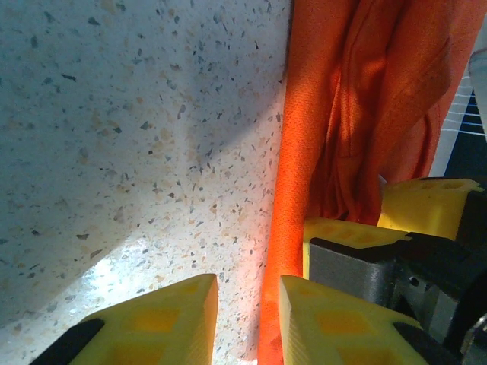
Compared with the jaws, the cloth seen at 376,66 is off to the right.
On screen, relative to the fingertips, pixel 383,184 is higher.
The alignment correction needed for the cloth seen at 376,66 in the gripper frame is 6.1 cm to the right and 5.8 cm up.
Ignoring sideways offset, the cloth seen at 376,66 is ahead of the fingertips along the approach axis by 8.5 cm.
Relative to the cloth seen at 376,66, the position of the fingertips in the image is lower.
